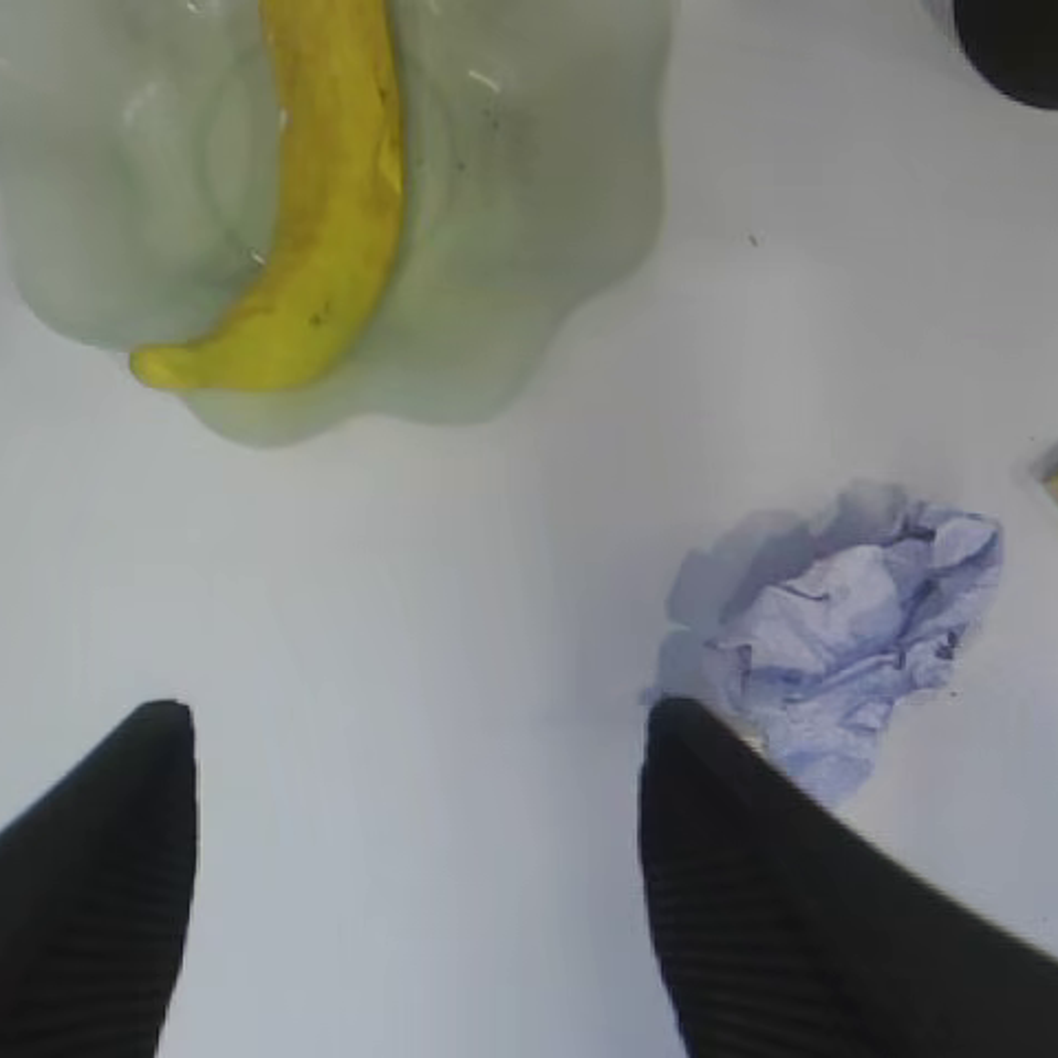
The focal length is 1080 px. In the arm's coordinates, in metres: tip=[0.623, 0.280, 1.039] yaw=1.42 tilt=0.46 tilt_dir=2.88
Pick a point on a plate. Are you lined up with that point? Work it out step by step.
Plate: pixel (122, 115)
Going straight down, the gripper lands at: (369, 651)
Offset right in the picture ≈ -0.086 m
Offset up in the picture ≈ 0.182 m
Picture right, in the arm's axes = (cos(yaw), sin(yaw)) = (cos(1.42), sin(1.42)) = (0.150, 0.989)
Picture up, in the arm's axes = (-sin(yaw), cos(yaw)) = (-0.989, 0.150)
Move = offset right * picture right + offset up * picture up = -0.086 * (0.150, 0.989) + 0.182 * (-0.989, 0.150) = (-0.193, -0.058) m
Target = tip + move = (0.623, 0.280) + (-0.193, -0.058) = (0.430, 0.222) m
Distance to move = sqrt((-0.193)^2 + (-0.058)^2) = 0.202 m
Lined up (within 0.02 m)? 0.202 >= 0.02, so no
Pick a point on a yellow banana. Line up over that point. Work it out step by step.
Yellow banana: pixel (314, 298)
Going straight down, the gripper lands at: (369, 651)
Offset right in the picture ≈ -0.019 m
Offset up in the picture ≈ 0.110 m
Picture right, in the arm's axes = (cos(yaw), sin(yaw)) = (cos(1.42), sin(1.42)) = (0.150, 0.989)
Picture up, in the arm's axes = (-sin(yaw), cos(yaw)) = (-0.989, 0.150)
Move = offset right * picture right + offset up * picture up = -0.019 * (0.150, 0.989) + 0.110 * (-0.989, 0.150) = (-0.112, -0.002) m
Target = tip + move = (0.623, 0.280) + (-0.112, -0.002) = (0.511, 0.278) m
Distance to move = sqrt((-0.112)^2 + (-0.002)^2) = 0.112 m
Lined up before moving (within 0.02 m)? 0.112 >= 0.02, so no
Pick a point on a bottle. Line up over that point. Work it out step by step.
Bottle: pixel (1039, 49)
Going straight down, the gripper lands at: (369, 651)
Offset right in the picture ≈ 0.231 m
Offset up in the picture ≈ 0.211 m
Picture right, in the arm's axes = (cos(yaw), sin(yaw)) = (cos(1.42), sin(1.42)) = (0.150, 0.989)
Picture up, in the arm's axes = (-sin(yaw), cos(yaw)) = (-0.989, 0.150)
Move = offset right * picture right + offset up * picture up = 0.231 * (0.150, 0.989) + 0.211 * (-0.989, 0.150) = (-0.174, 0.260) m
Target = tip + move = (0.623, 0.280) + (-0.174, 0.260) = (0.449, 0.540) m
Distance to move = sqrt((-0.174)^2 + 0.260^2) = 0.313 m
Lined up before moving (within 0.02 m)? 0.313 >= 0.02, so no
